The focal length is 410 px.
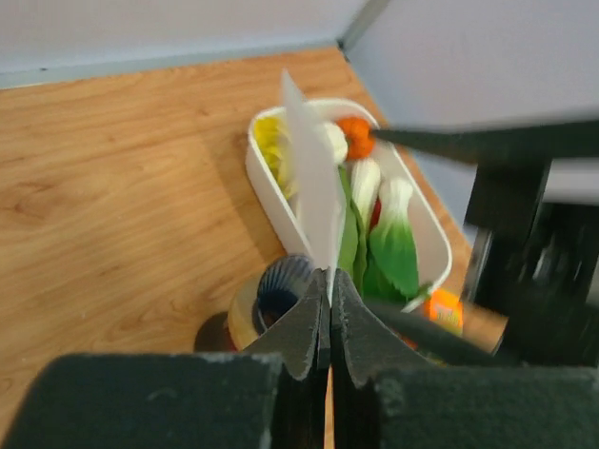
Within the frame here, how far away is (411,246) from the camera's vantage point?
0.623 m

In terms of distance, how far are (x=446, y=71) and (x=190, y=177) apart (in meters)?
0.572

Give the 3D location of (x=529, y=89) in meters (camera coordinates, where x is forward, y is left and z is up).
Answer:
(0.735, -0.431, 0.252)

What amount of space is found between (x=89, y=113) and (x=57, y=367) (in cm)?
61.6

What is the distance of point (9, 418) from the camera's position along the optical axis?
40.3cm

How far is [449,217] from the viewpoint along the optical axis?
86.9 cm

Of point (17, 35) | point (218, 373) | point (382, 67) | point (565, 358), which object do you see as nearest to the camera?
point (218, 373)

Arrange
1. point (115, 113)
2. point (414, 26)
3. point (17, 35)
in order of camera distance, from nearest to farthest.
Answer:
point (17, 35), point (115, 113), point (414, 26)

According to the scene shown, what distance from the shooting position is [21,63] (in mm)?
551

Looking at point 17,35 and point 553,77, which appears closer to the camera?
point 17,35

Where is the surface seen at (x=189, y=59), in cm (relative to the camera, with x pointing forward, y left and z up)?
(69.9, 18.0, 27.3)

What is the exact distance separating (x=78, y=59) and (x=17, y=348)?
391 millimetres

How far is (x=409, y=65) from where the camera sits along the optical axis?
88.7 centimetres

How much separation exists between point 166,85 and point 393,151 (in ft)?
1.276

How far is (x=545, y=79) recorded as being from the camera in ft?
2.327

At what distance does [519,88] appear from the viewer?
746 millimetres

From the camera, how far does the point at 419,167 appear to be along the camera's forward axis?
37.49 inches

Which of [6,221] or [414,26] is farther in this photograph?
[414,26]

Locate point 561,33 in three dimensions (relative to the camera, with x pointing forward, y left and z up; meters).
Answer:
(0.669, -0.449, 0.328)

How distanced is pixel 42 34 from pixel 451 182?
2.538 ft

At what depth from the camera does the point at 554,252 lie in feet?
0.628

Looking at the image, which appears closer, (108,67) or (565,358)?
(565,358)

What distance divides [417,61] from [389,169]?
0.302 metres
